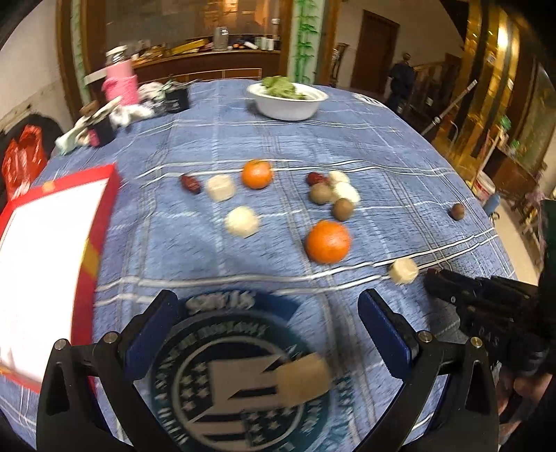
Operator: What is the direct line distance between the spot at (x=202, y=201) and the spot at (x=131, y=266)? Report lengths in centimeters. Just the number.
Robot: 9.7
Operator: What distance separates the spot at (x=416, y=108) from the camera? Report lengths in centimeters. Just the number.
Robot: 223.2
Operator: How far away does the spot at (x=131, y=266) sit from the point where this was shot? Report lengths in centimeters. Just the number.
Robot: 15.4
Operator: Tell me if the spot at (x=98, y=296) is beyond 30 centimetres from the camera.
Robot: no
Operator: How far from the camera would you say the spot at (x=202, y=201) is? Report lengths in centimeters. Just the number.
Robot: 21.2
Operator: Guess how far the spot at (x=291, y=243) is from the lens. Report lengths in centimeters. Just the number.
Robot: 18.6
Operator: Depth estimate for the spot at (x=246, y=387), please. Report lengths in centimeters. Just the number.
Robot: 11.0
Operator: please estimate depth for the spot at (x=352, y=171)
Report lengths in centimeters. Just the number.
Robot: 26.6
